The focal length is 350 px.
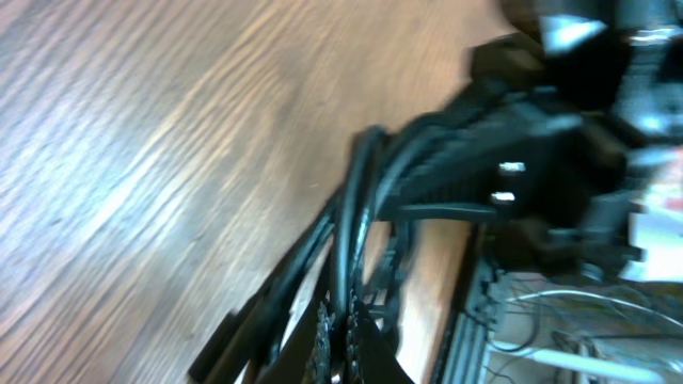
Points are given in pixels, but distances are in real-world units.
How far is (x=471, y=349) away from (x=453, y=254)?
11.2 cm

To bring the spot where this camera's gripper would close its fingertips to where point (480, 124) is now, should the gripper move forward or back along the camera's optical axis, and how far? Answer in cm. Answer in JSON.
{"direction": "forward", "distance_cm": 4.9}

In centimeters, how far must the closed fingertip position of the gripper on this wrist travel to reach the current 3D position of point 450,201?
8.9

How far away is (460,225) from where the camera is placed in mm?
457

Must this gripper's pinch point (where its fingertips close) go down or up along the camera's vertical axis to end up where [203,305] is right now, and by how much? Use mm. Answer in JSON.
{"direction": "down", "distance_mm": 57}

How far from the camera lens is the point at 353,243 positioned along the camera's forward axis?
92 millimetres

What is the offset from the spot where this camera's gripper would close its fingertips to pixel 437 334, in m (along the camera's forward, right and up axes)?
(0.309, 0.111, -0.132)

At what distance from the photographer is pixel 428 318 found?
1.318ft

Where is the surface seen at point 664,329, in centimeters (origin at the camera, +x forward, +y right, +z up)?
(111.0, 103.8, -44.1)

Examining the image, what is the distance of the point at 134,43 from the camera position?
0.280m

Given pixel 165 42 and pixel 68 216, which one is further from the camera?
pixel 165 42

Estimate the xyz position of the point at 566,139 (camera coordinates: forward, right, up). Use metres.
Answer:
(0.140, 0.091, 0.022)

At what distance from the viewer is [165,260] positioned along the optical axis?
26.6 centimetres

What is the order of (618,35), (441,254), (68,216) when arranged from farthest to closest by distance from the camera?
(441,254)
(68,216)
(618,35)

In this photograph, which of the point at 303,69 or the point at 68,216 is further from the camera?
the point at 303,69

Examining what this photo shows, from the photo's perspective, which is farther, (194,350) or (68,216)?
(194,350)

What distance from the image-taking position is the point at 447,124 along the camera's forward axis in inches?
5.83

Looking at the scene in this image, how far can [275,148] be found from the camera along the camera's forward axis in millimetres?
333

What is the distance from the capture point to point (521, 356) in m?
1.581

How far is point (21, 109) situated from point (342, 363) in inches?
11.12

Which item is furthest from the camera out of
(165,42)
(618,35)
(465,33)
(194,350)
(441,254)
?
(465,33)

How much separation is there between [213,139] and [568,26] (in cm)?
26.4

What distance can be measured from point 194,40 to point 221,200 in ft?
0.478

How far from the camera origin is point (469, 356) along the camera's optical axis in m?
0.398

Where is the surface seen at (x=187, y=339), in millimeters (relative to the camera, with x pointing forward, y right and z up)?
(265, -120, -113)

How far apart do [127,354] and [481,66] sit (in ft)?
0.957

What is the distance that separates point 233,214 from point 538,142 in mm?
240
